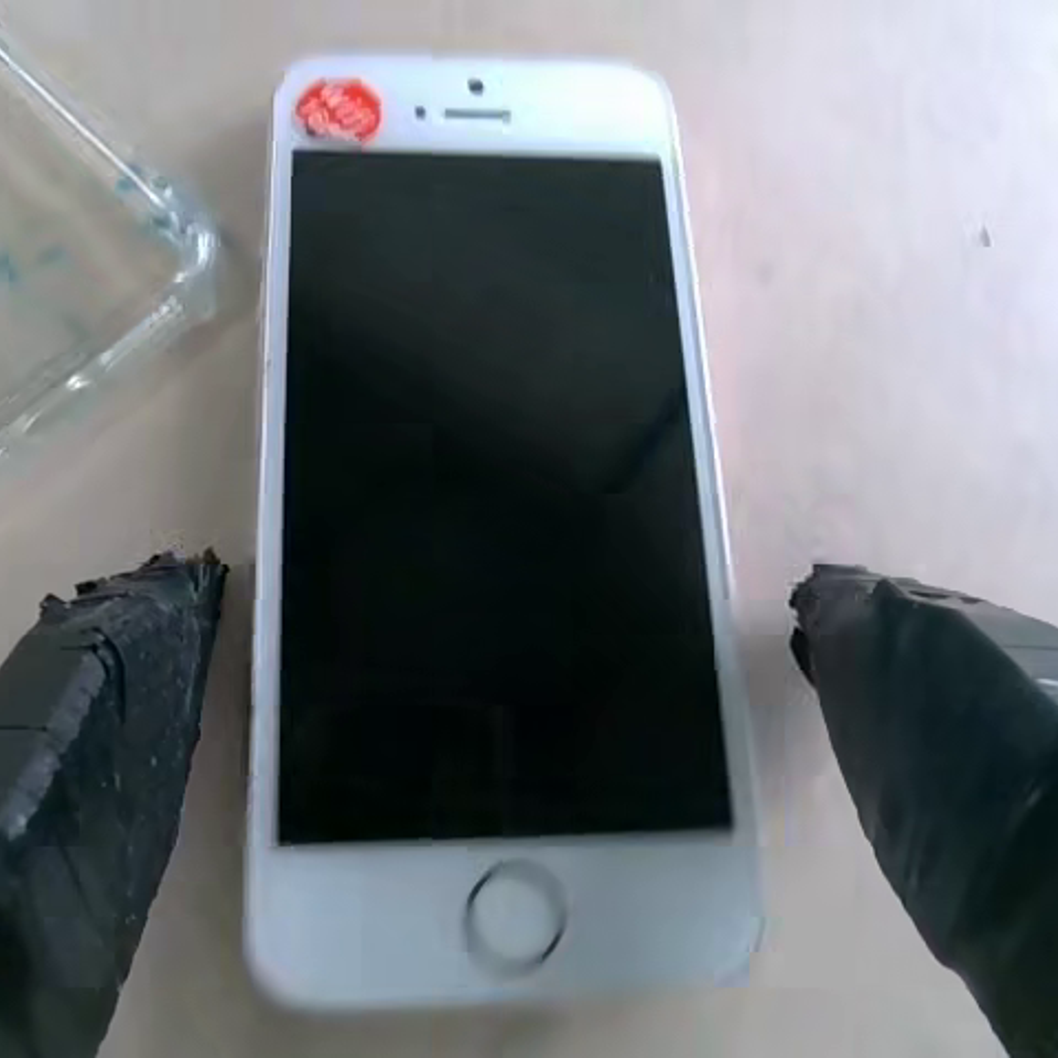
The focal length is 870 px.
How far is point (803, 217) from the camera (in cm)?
12.4
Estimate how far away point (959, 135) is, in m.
0.130
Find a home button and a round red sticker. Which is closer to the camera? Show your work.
Home button: at (516, 909), depth ~ 8.5 cm
Round red sticker: at (340, 109), depth ~ 11.1 cm
Comparison: 8.5 < 11.1
Closer to the camera: home button
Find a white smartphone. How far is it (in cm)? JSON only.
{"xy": [503, 803], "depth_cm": 8.8}
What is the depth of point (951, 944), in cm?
7.0
